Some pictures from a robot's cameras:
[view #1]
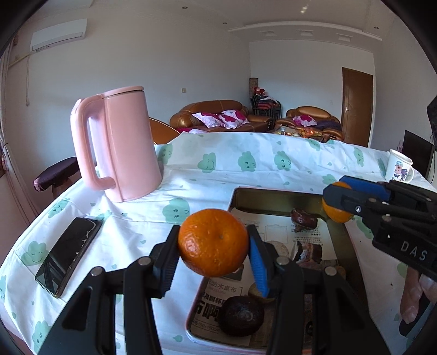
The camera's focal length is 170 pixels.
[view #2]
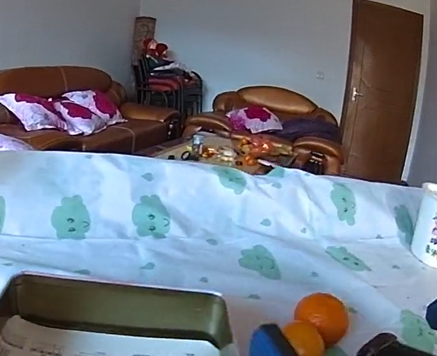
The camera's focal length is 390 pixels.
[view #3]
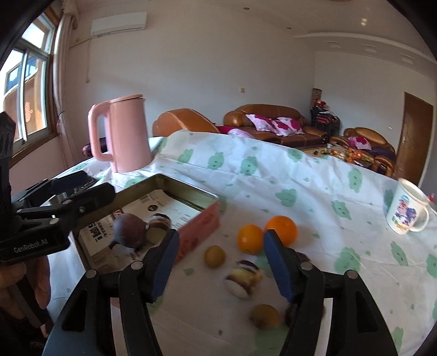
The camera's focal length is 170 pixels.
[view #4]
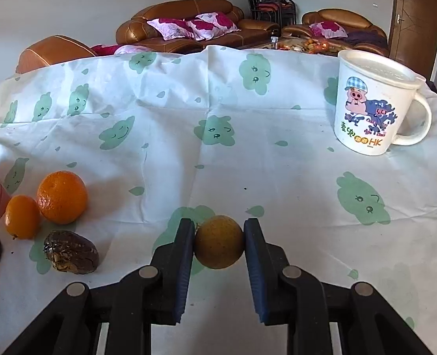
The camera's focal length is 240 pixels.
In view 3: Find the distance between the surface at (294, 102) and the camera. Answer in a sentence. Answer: The estimated depth of the surface at (294, 102) from the camera is 3.352m.
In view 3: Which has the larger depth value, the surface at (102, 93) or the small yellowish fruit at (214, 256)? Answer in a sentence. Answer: For the surface at (102, 93) versus the small yellowish fruit at (214, 256), the deeper object is the surface at (102, 93).
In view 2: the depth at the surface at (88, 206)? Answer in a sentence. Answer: The estimated depth of the surface at (88, 206) from the camera is 0.433m.
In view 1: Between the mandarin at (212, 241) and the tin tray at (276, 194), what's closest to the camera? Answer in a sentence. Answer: Looking at the mandarin at (212, 241) and the tin tray at (276, 194), the camera sits closer to the mandarin.
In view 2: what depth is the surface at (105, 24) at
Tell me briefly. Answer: The depth at the surface at (105, 24) is 4.004m.
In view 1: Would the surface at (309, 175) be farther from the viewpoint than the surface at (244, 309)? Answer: Yep
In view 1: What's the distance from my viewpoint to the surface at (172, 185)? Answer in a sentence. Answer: The z-distance from the camera to the surface at (172, 185) is 0.335m.
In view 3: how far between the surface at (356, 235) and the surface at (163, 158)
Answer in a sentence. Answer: The estimated distance from the surface at (163, 158) to the surface at (356, 235) is 0.515m.
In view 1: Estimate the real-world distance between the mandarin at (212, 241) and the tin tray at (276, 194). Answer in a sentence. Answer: Measured in 3D, the distance from the mandarin at (212, 241) to the tin tray at (276, 194) is 0.164m.
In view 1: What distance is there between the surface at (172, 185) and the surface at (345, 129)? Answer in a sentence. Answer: The estimated distance from the surface at (345, 129) to the surface at (172, 185) is 4.580m.
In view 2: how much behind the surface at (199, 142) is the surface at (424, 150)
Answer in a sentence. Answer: The depth gap between the surface at (199, 142) and the farther surface at (424, 150) is 1.772m.
